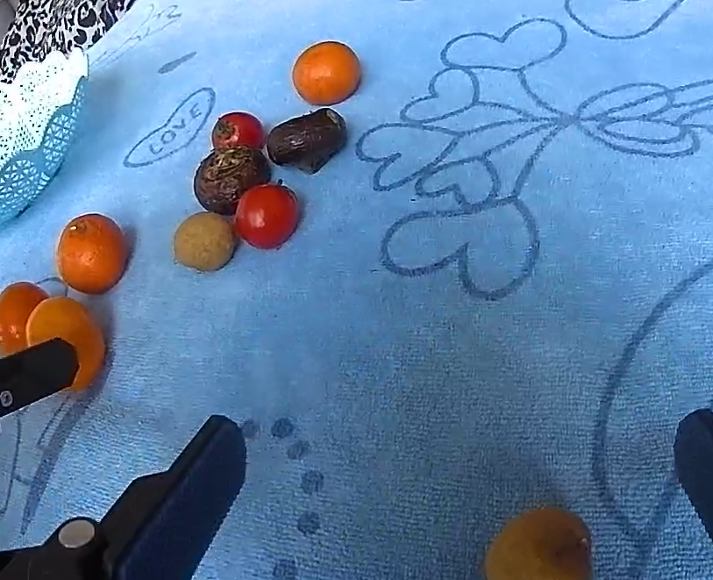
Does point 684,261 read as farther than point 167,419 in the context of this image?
No

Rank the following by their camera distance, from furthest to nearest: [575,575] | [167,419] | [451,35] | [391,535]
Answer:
[451,35] → [167,419] → [391,535] → [575,575]

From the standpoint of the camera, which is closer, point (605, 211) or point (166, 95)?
point (605, 211)

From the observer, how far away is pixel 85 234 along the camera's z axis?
24.0 centimetres

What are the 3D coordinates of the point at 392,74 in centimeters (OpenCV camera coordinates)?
(1.9, -13.0, 30.8)

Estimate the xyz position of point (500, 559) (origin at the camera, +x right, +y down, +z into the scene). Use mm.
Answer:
(31, 64, 113)

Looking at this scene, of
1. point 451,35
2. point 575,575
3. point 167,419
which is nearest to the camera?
point 575,575

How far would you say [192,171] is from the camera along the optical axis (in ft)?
0.986

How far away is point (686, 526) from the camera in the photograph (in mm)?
112

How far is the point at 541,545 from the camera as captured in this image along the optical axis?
0.109 metres

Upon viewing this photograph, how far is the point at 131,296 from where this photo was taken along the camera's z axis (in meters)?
0.244

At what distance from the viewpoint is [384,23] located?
1.176ft

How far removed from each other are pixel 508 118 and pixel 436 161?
0.044 metres

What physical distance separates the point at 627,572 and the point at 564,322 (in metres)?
0.083

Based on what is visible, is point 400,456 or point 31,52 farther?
point 31,52

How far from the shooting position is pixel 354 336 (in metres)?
0.189

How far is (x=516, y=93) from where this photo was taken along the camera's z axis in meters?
0.256

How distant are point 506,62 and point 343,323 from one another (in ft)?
0.604

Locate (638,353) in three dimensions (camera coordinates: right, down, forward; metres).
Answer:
(0.086, 0.021, 0.150)

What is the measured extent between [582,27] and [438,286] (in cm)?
21.4

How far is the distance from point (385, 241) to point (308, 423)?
8.1 centimetres

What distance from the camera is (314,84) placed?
11.57 inches

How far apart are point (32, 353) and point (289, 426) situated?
0.320 ft
